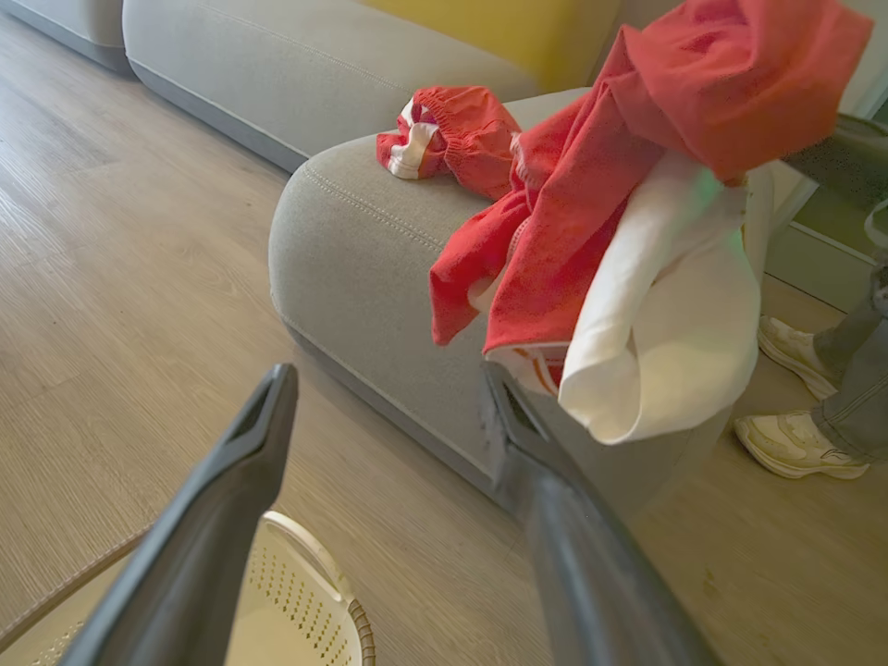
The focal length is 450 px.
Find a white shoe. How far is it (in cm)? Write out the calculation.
Pixel: (785, 442)
Endpoints: (800, 477), (802, 412)
Apparent span = √((802 - 800)² + (477 - 412)²) = 65 px
Actual span ≈ 11.4 cm
Distance from the camera = focal length × actual span / apparent span = 450 × 11.4 / 65 = 78.9 cm
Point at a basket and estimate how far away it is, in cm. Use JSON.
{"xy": [300, 622], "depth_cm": 46.0}
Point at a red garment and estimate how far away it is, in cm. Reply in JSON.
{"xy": [456, 126], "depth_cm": 49.6}
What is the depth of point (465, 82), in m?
0.962
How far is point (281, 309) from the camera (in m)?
0.662
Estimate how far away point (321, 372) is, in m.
0.754
